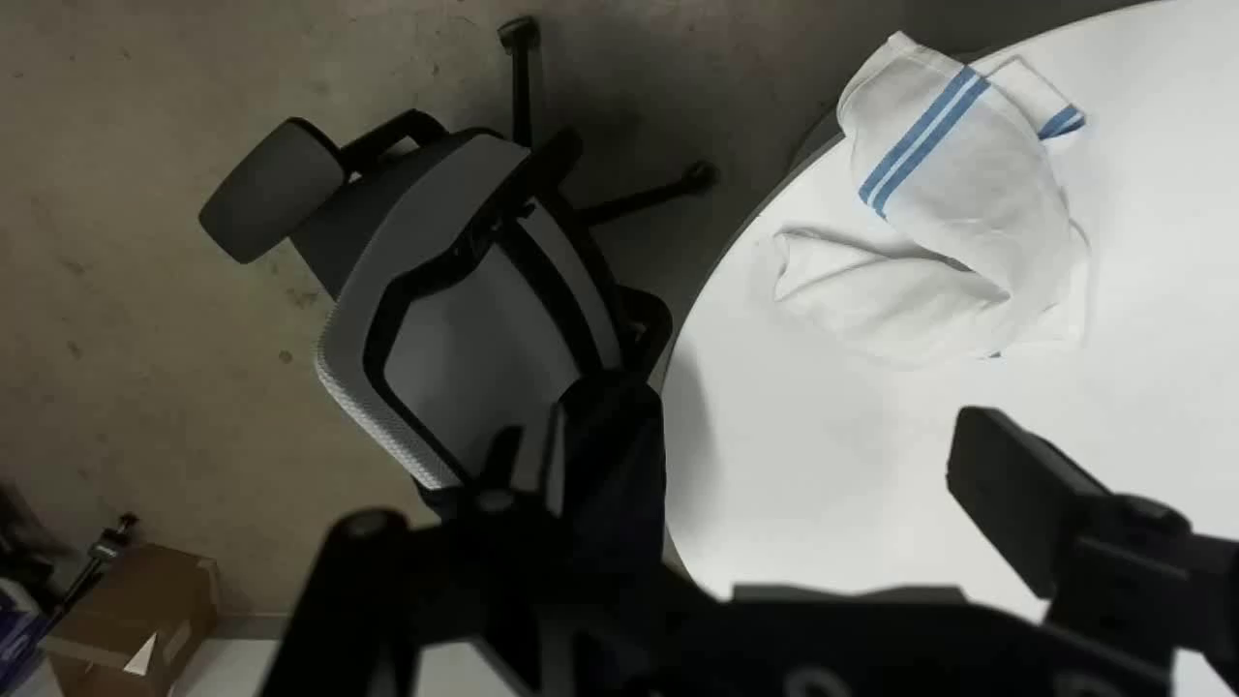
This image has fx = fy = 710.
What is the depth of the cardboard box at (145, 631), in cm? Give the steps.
Physical span ≈ 41.7 cm
Edge pixels: (87, 591), (189, 662)
Span in pixels = √((189 − 87)² + (662 − 591)²) = 124 px
Depth = focal length × physical span ÷ span in pixels = 710 × 41.7 ÷ 124 = 238.8 cm
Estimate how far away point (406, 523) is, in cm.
10.9
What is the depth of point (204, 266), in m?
1.775
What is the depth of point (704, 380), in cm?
75.1
